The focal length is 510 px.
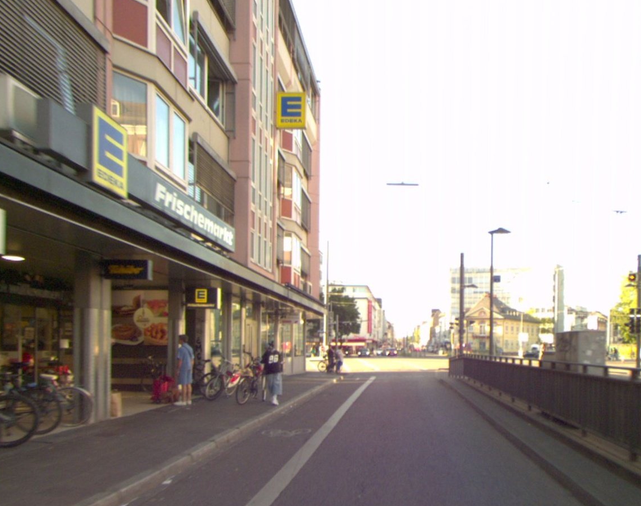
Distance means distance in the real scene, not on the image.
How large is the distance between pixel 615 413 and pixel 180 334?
10.3 m

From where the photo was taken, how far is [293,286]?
23.8 meters

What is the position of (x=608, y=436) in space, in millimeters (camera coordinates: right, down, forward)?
(3235, 2027, 5133)

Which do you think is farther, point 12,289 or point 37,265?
point 12,289

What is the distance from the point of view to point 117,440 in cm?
867

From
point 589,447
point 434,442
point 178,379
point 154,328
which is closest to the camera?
point 589,447

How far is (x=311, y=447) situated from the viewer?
8.33 meters

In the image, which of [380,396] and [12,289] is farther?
[380,396]

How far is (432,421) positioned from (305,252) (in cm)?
1799

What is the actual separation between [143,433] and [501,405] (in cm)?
714

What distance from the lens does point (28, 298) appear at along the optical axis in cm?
1260

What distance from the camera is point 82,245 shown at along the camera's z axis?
27.5 ft

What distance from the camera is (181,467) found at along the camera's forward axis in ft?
22.4

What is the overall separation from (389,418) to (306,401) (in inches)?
179

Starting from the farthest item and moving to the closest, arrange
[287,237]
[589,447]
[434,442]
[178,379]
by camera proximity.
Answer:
[287,237], [178,379], [434,442], [589,447]

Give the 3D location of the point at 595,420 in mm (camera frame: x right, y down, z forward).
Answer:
(3274, 1960, 5511)

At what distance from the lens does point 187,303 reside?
12986mm

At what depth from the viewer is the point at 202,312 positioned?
12.8 meters

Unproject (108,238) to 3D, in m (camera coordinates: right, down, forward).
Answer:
(-3.13, -0.13, 8.48)

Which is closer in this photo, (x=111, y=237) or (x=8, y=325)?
(x=111, y=237)

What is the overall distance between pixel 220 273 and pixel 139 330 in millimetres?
3500

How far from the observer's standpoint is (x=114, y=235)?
8.50m

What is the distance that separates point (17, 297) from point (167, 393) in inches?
146
